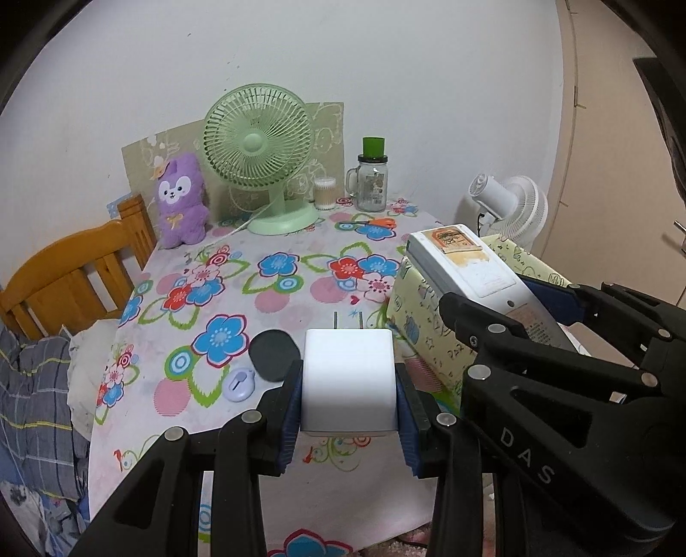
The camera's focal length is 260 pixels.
To pick up the white cube-shaped charger seen at x=348, y=366, how wide is it across? -> To fit around the white cube-shaped charger seen at x=348, y=366, the fingers should spread 4 centimeters.
The green fan seen at x=258, y=130 or the white cube-shaped charger seen at x=348, y=366, farther from camera? -> Of the green fan seen at x=258, y=130 and the white cube-shaped charger seen at x=348, y=366, the more distant from the viewpoint is the green fan.
